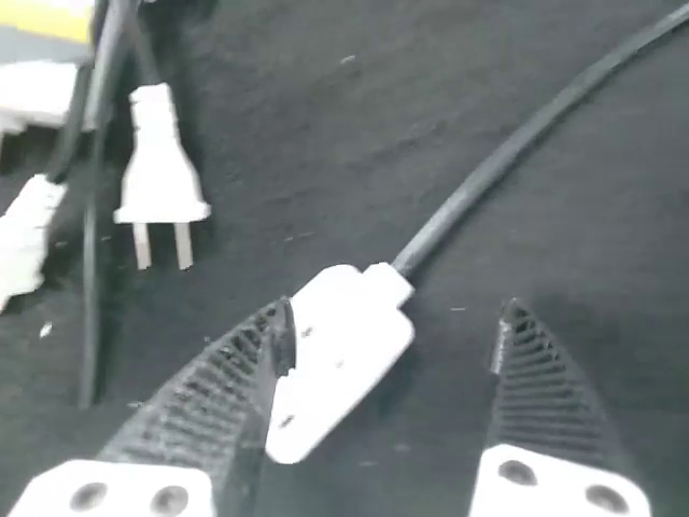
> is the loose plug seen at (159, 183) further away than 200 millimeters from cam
no
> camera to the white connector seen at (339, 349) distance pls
129 millimeters
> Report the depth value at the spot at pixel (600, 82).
141 millimeters
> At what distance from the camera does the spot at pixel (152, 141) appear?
143 millimeters
